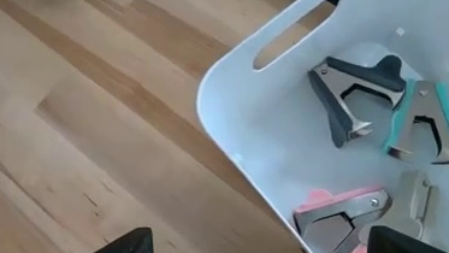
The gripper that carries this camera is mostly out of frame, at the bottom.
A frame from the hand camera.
<question>Tool tip moves 6.8 centimetres along its heading. Still short of the silvery stapler remover located at 360,205 afterwards? (yes/no)</question>
<answer>Yes</answer>
<question>Would you need to slide right to line up with the silvery stapler remover located at 360,205? (yes/no)</question>
<answer>Yes</answer>
<question>What would it take, sideways and vertically, for the arm to point at the white bin located at 421,11, in centimetres?</question>
<answer>Right by 9.1 centimetres, up by 6.4 centimetres</answer>
<question>What's the z-distance of the white bin located at 421,11 from the camera, in centimetres?</question>
<answer>20.5 centimetres</answer>
